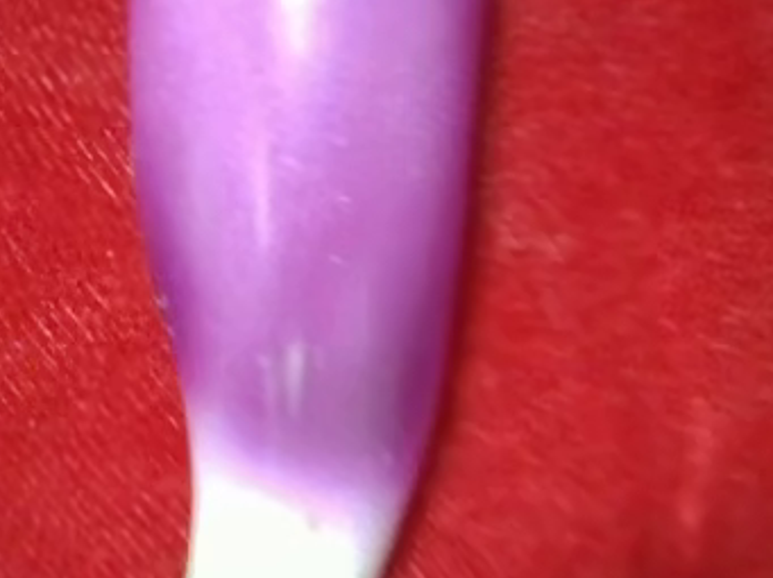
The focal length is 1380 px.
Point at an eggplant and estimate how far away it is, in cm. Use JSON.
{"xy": [298, 173], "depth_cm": 18.6}
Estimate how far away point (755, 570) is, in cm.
24.5
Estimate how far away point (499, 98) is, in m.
0.226
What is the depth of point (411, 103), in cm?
18.7
